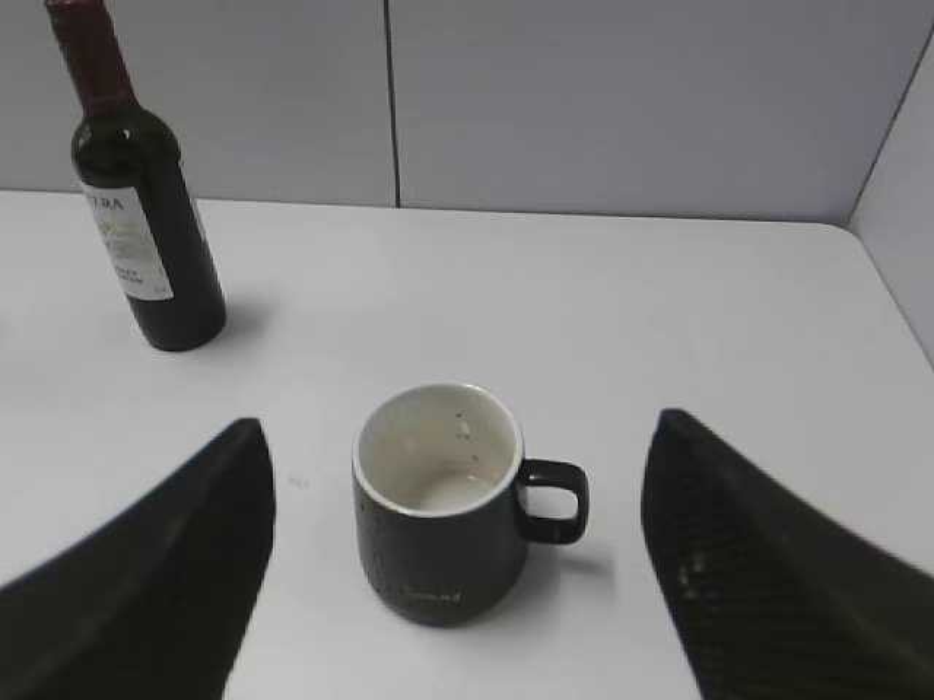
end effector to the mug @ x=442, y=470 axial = 22.5 cm
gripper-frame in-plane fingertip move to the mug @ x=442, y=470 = 0.8 cm to the left, then 16.3 cm down
